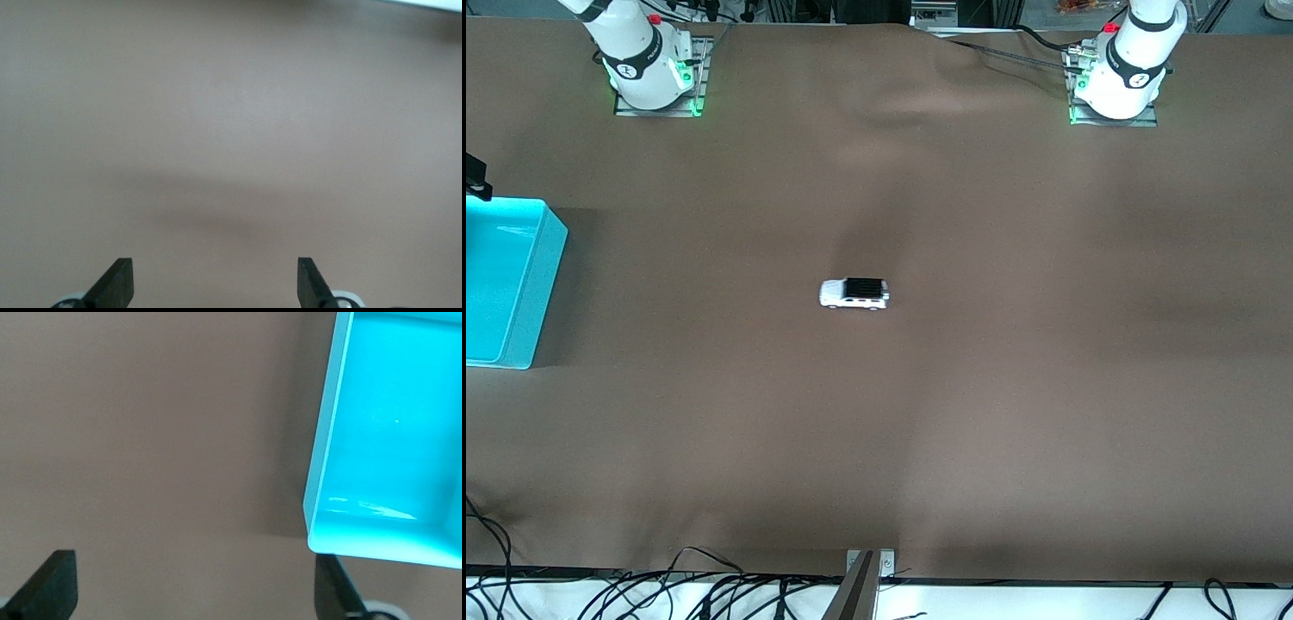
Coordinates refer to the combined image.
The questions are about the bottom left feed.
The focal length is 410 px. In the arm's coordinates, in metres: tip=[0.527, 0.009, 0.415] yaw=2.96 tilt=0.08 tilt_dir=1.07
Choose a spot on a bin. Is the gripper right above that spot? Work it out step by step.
Bin: pixel (323, 464)
Going straight down, the gripper lands at: (222, 398)
Gap right in the image ≈ 0.123 m
Gap up in the image ≈ -0.067 m
Image right, in the arm's axes = (cos(yaw), sin(yaw)) = (cos(2.96), sin(2.96)) = (-0.984, 0.181)
Image up, in the arm's axes = (-sin(yaw), cos(yaw)) = (-0.181, -0.984)
Move = gap right × image right + gap up × image up = 0.123 × (-0.984, 0.181) + (-0.067) × (-0.181, -0.984) = (-0.109, 0.088) m
Target = tip + move = (0.527, 0.009) + (-0.109, 0.088) = (0.418, 0.097) m
Length of the move = √((-0.109)² + 0.088²) = 0.140 m
Lined up (within 0.02 m)? 0.140 ≥ 0.02, so no
